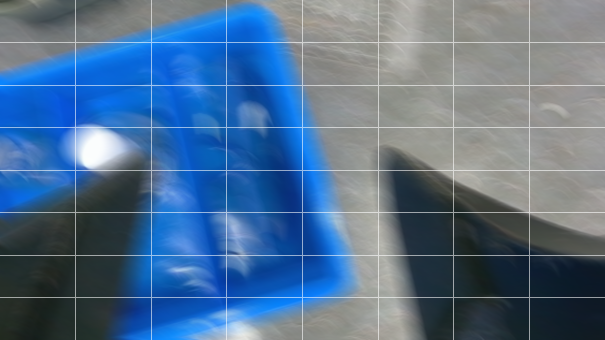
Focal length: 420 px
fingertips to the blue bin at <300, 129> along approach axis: 3.4 inches
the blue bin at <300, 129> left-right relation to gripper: right
